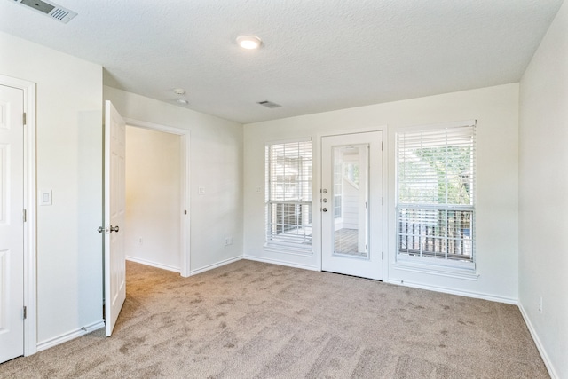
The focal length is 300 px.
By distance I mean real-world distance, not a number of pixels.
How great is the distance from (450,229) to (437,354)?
170 cm

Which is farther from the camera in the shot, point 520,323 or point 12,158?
point 520,323

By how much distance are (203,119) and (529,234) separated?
4.12 meters

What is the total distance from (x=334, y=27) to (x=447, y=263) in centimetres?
297

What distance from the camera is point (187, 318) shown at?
2855mm

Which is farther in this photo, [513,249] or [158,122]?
[158,122]

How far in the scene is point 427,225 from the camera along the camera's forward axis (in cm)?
365

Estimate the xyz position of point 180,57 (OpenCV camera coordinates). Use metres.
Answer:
(-0.88, -1.13, 2.52)

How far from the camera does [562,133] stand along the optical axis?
1.85 metres

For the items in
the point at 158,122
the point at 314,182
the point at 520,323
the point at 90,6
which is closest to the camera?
the point at 90,6

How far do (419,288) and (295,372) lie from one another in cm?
227

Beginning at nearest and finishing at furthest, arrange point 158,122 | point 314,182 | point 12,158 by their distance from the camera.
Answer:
point 12,158
point 158,122
point 314,182

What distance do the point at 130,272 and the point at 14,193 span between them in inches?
99.0

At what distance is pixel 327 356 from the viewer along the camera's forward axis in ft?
7.32

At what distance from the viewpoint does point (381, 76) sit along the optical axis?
296 centimetres

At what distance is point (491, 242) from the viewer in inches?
129

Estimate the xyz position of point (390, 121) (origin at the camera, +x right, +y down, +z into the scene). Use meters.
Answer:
(1.39, -0.90, 3.87)

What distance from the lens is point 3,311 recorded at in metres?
2.15

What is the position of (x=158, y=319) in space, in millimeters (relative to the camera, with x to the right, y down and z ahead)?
(-1205, 1243, 2834)

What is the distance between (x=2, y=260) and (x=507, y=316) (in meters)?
4.35

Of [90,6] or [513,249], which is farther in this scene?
[513,249]

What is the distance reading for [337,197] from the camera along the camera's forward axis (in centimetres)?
436

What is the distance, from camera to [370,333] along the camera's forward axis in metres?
2.57
